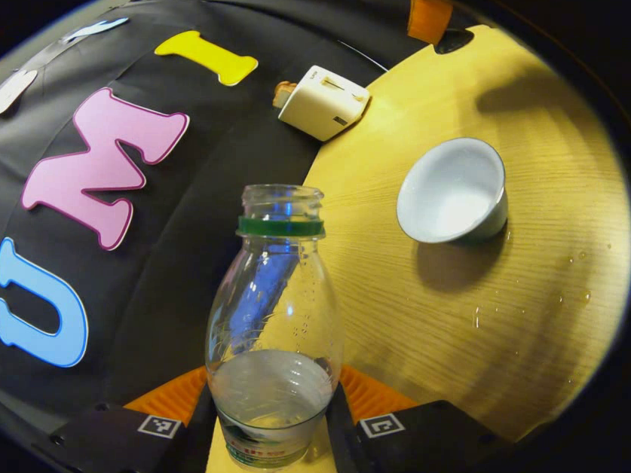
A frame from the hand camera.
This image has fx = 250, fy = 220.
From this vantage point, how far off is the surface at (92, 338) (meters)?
0.307 meters
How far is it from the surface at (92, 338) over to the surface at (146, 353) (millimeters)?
138 millimeters
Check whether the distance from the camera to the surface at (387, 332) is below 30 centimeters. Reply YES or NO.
YES
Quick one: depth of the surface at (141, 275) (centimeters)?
39.2 centimeters
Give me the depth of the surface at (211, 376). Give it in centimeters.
8.2 centimeters
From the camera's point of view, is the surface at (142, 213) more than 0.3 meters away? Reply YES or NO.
YES
